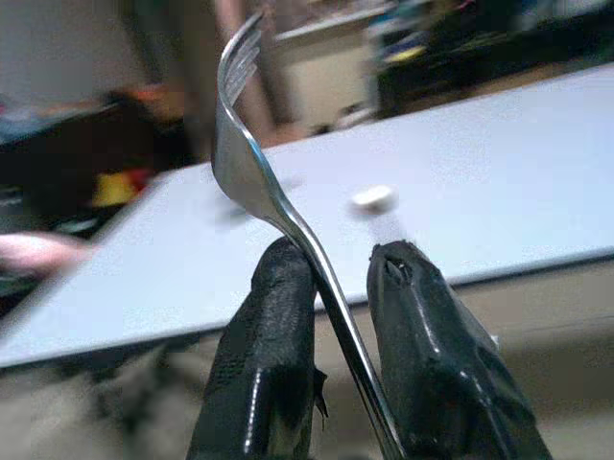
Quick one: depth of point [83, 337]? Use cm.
41.6
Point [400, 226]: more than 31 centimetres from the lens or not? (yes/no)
yes
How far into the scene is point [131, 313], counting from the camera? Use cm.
43.4
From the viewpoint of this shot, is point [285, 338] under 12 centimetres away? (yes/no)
yes
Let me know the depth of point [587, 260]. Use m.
0.341
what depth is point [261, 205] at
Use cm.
11.0
